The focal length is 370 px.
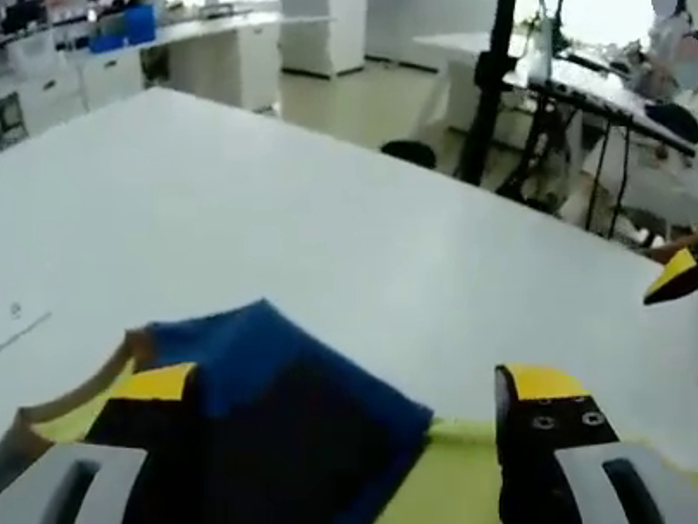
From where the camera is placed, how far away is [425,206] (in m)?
0.393

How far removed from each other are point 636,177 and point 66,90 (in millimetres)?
2726

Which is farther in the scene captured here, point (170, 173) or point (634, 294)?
point (170, 173)

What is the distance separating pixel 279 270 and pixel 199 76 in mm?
2912

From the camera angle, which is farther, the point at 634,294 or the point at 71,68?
the point at 71,68

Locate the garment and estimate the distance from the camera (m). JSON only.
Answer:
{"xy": [282, 459], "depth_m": 0.189}

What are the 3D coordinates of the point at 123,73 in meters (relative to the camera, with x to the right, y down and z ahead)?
(-1.317, -1.044, 1.619)

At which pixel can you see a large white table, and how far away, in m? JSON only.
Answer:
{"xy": [213, 206], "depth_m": 0.376}

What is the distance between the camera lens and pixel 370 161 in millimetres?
468

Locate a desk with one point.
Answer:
(610, 94)

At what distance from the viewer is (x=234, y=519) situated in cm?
15.8

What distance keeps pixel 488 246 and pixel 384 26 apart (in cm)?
458.8

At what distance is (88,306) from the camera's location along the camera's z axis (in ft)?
0.844

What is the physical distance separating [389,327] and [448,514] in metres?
0.143

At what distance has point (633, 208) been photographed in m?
1.105

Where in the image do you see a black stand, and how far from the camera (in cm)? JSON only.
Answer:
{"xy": [503, 18], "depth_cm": 44.6}

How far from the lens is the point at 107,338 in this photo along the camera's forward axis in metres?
0.238

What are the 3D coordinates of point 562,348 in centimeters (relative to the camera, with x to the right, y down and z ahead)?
(16.8, 7.3, 25.1)

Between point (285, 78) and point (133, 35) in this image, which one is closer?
point (133, 35)

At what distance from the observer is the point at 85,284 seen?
0.275 meters

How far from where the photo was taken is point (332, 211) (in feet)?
1.237
